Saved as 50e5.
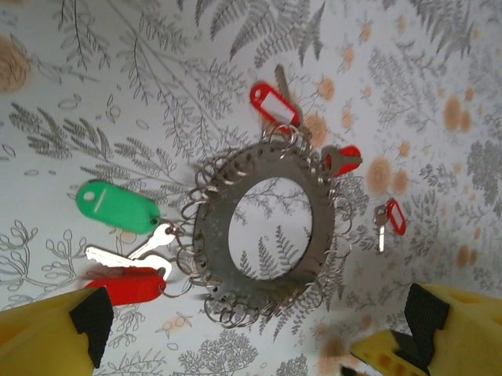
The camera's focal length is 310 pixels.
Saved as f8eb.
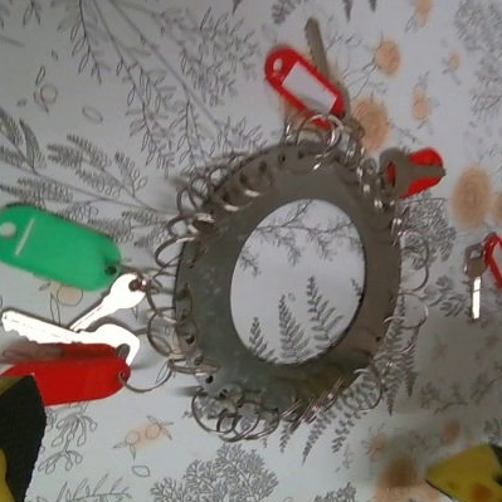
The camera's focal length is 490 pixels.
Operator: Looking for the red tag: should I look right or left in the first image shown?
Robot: left
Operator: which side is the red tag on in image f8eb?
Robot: left
